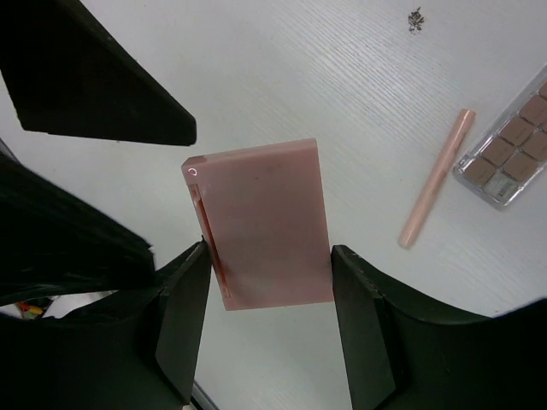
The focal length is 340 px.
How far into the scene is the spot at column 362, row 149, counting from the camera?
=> Roughly 32.2 centimeters.
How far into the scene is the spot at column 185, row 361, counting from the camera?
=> Roughly 10.6 centimeters.
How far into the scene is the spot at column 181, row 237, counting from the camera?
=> Roughly 39.1 centimeters.
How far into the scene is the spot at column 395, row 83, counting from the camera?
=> Roughly 31.1 centimeters.
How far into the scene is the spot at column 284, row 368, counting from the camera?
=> Roughly 35.2 centimeters.
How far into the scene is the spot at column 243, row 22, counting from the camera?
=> Roughly 36.1 centimeters.
